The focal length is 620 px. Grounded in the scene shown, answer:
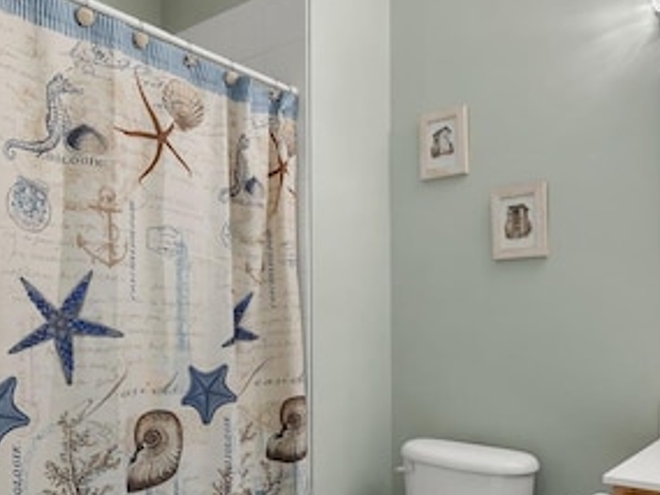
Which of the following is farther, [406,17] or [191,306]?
[406,17]

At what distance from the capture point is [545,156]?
6.48 ft

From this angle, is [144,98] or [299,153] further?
[299,153]

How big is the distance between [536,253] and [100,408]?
4.35ft

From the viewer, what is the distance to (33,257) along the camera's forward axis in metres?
1.41

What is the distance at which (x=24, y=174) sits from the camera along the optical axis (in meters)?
1.42

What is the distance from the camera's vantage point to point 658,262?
1.72 m

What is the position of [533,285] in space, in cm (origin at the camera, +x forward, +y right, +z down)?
(195, 66, 13)

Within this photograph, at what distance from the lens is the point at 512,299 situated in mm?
1989

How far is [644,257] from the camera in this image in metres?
1.75

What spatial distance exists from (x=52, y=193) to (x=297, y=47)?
99cm

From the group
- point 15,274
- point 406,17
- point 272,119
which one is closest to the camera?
point 15,274

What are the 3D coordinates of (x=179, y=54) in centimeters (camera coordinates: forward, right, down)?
(177, -38, -49)

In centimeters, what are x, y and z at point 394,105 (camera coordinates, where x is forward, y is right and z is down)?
(237, 25, -50)

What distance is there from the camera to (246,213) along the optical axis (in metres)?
1.86

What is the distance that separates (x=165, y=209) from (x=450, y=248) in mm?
977

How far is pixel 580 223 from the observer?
6.16 ft

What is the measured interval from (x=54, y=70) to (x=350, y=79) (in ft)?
3.36

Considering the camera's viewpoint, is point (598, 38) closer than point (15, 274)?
No

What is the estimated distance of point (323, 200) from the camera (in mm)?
2088

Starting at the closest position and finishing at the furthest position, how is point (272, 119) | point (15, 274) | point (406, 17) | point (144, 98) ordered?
point (15, 274) < point (144, 98) < point (272, 119) < point (406, 17)

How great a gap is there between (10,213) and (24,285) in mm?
150

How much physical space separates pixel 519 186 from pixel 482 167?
16 centimetres
